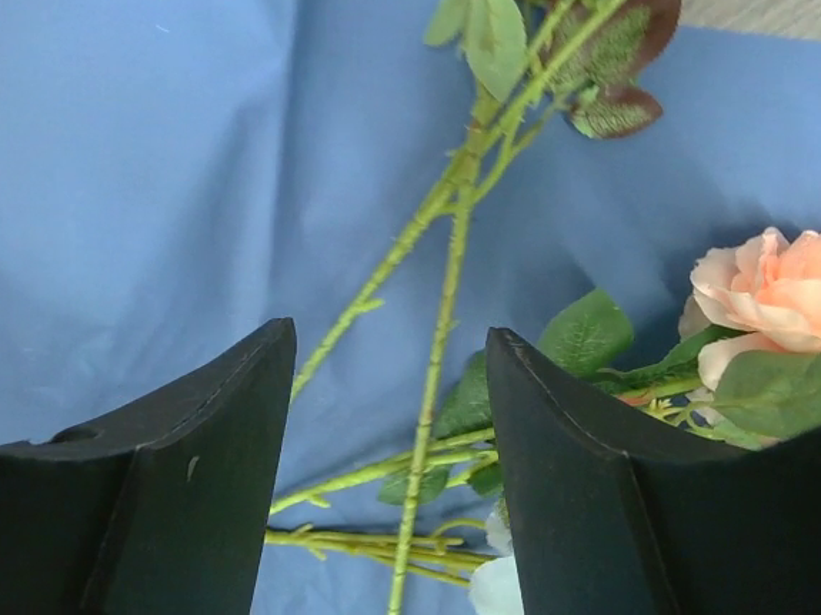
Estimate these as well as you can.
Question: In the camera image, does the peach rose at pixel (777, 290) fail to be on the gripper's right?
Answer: No

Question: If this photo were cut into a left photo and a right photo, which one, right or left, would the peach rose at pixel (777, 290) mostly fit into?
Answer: Right

